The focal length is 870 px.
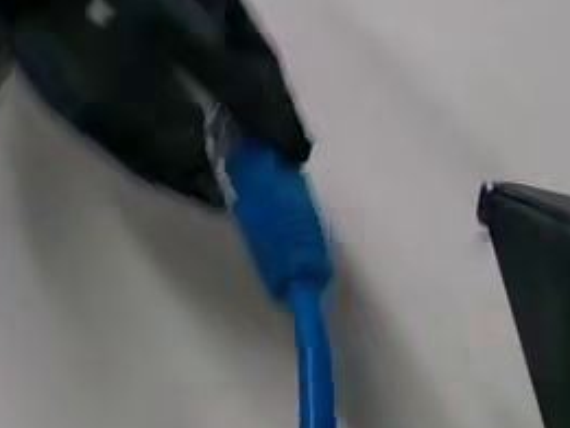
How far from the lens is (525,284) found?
0.099m

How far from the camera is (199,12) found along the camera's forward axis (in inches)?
5.62

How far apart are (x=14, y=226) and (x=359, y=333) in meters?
0.088

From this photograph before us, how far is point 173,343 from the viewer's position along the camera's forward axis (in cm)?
19.2

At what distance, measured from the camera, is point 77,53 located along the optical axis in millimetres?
157

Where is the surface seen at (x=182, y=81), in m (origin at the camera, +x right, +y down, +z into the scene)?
(-0.018, -0.023, 0.151)

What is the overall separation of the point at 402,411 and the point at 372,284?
2.8 centimetres

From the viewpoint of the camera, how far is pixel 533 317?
0.316ft

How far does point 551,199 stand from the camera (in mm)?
97

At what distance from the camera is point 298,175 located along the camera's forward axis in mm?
147

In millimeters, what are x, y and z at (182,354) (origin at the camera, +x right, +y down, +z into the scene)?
(-23, 30, 190)

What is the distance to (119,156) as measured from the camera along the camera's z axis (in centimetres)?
16.3

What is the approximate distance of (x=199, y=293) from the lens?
19.7 cm

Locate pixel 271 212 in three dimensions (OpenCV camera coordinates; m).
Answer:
(-0.002, 0.000, 0.144)

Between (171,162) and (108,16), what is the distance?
0.030m
